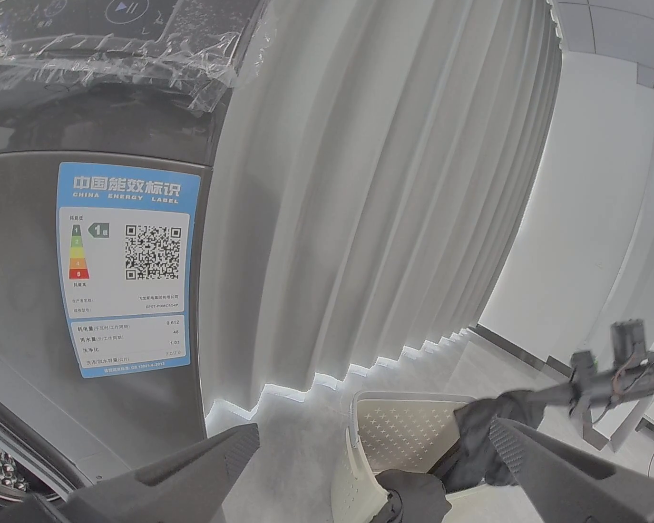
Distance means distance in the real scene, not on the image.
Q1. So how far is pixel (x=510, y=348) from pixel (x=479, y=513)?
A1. About 1725 mm.

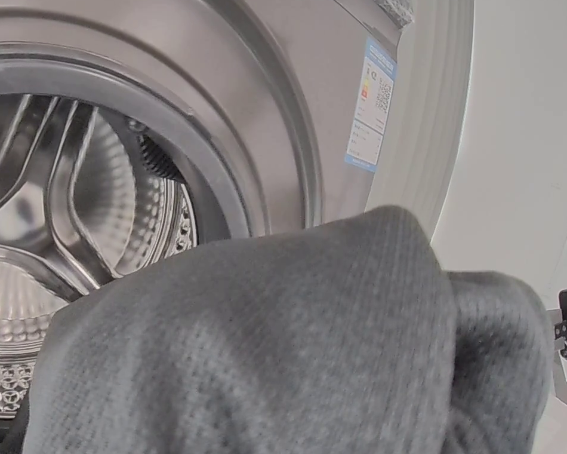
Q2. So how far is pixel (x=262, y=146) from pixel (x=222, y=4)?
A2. About 92 mm.

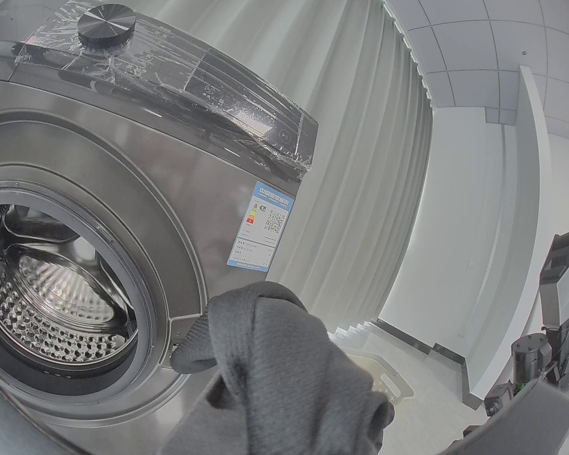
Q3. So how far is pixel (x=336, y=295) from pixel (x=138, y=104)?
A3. About 1362 mm.

